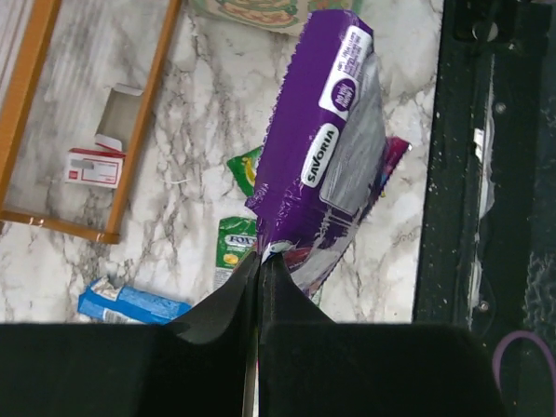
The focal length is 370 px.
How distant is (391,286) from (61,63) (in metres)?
0.507

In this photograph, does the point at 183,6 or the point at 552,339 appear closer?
the point at 552,339

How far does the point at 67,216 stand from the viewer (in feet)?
1.514

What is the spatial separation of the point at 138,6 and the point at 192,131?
185mm

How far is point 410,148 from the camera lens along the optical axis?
17.50 inches

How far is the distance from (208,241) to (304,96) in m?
0.348

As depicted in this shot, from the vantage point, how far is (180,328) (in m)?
0.071

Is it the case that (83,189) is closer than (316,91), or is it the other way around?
(316,91)

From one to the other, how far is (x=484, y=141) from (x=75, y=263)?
20.81 inches

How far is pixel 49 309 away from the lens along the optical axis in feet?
1.493

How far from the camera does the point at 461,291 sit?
429mm

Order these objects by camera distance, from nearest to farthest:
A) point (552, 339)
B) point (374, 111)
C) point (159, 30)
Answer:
point (374, 111) < point (552, 339) < point (159, 30)

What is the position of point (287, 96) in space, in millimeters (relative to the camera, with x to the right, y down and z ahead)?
(3, -40, 130)

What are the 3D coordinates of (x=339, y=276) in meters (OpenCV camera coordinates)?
(0.074, 0.083, 0.438)

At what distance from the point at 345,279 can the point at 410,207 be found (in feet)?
0.388

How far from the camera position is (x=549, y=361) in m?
0.415

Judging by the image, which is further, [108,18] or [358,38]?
[108,18]

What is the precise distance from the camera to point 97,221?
18.08 inches

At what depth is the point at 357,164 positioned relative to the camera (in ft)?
0.497

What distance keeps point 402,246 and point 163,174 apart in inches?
12.12

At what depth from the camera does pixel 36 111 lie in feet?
1.558

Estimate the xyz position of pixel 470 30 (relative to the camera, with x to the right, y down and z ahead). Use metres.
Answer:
(0.238, -0.220, 0.448)

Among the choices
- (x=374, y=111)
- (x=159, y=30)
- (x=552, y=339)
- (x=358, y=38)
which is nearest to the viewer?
(x=358, y=38)
